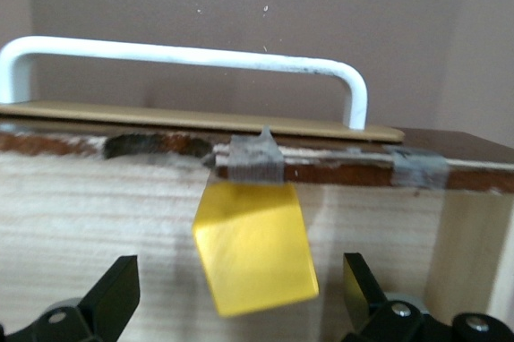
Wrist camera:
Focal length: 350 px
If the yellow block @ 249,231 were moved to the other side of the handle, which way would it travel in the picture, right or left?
left
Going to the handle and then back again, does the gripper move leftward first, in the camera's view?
yes
